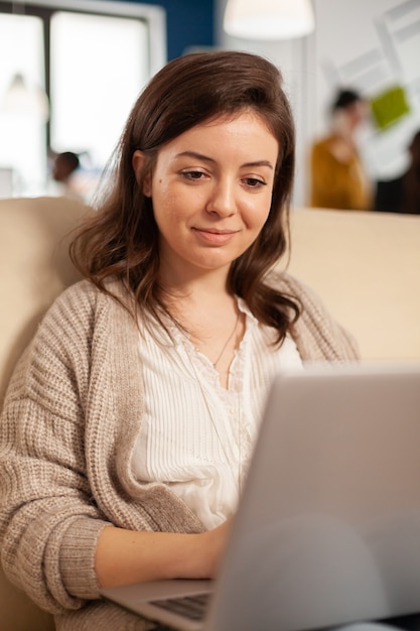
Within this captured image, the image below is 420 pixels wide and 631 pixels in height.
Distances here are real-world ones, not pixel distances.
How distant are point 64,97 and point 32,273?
265 inches

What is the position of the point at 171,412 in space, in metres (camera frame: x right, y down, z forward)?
(-0.05, 0.13, 1.28)

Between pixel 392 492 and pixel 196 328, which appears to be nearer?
pixel 392 492

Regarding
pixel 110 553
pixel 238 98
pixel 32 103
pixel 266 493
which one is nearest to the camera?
pixel 266 493

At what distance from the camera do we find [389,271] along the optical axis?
172cm

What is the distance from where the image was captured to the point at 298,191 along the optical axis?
7.53 m

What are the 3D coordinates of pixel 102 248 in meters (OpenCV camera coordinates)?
(-0.15, -0.09, 1.37)

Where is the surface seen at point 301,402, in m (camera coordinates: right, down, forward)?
(0.07, 0.06, 0.71)

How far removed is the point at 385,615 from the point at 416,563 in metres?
0.05

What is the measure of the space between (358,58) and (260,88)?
6.33m

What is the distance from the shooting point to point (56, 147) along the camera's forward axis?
7727 mm

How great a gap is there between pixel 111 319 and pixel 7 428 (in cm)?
19

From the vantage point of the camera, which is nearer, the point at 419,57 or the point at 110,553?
the point at 110,553

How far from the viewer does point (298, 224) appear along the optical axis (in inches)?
65.9

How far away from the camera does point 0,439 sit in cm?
123

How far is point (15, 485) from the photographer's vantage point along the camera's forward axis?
1.17 m

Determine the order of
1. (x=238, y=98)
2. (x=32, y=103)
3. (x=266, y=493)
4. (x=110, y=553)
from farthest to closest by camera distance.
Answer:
(x=32, y=103)
(x=238, y=98)
(x=110, y=553)
(x=266, y=493)

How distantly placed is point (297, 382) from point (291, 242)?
945 mm

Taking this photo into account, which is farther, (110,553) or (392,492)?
(110,553)

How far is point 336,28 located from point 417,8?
61 cm

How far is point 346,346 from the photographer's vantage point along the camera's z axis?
1.52 meters

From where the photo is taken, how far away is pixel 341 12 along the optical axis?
738 cm

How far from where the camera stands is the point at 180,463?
125 cm
